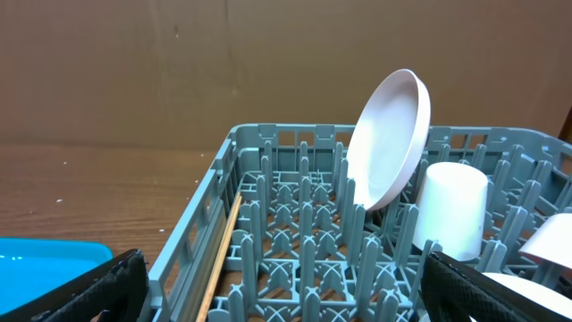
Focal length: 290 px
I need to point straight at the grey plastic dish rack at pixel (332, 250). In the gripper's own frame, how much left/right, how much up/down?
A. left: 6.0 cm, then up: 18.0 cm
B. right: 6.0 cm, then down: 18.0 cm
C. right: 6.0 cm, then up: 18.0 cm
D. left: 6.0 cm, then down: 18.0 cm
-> B
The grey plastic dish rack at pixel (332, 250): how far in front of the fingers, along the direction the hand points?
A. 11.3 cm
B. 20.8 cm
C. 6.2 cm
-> B
